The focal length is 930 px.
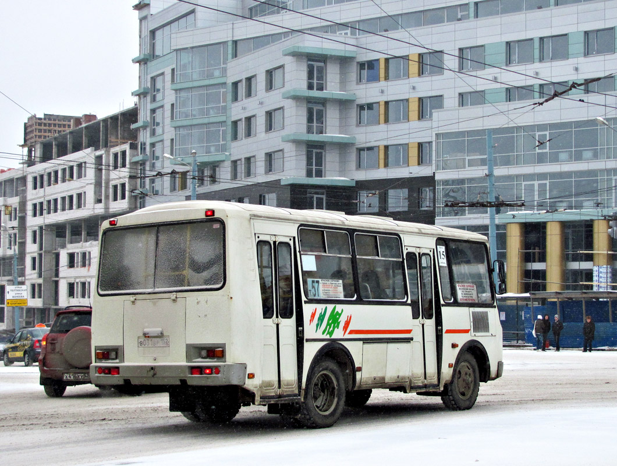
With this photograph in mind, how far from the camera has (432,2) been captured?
63.4 m

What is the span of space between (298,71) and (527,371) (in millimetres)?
41786

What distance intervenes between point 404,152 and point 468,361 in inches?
1934

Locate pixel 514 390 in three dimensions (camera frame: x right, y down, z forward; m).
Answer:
(3.84, 2.94, 17.31)

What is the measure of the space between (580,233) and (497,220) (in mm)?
4858

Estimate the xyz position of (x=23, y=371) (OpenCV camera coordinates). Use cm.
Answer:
(-853, 414, 2775)

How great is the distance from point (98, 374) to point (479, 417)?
5.12 metres

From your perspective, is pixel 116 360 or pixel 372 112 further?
pixel 372 112

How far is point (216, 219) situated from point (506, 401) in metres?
6.85

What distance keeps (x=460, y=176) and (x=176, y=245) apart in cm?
4676

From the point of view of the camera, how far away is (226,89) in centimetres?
6675

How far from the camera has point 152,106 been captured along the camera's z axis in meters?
75.6

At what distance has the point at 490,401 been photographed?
50.5ft

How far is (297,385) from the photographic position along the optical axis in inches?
435

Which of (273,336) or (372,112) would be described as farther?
(372,112)

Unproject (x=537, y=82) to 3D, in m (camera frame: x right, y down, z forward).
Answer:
(14.10, -9.26, 57.06)

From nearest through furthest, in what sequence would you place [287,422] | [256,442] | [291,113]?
1. [256,442]
2. [287,422]
3. [291,113]

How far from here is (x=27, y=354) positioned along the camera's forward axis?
103 ft

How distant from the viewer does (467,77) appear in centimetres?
6003

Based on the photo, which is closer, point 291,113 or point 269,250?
point 269,250

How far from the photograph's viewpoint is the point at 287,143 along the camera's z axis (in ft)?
204

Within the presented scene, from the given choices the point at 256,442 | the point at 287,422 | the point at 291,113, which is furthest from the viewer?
the point at 291,113

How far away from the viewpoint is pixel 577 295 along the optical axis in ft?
117
